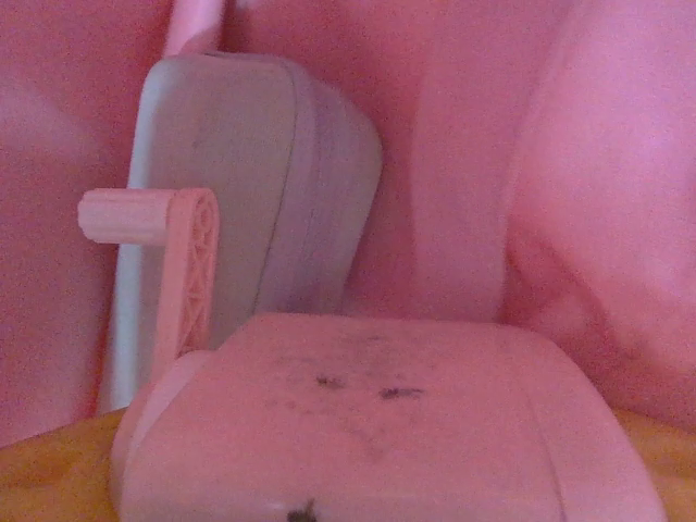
Sideways and up-down adjustment to point the claw at the mint pencil case seen at 250,185? Answer: left by 26 mm, then up by 43 mm
How far laterally do the gripper fingers have to travel to be aligned with the pink block seen at 381,424? Answer: right by 2 mm
Along the gripper's pointing direction, how far is the fingertip plane from the mint pencil case seen at 250,185? Answer: 34 mm
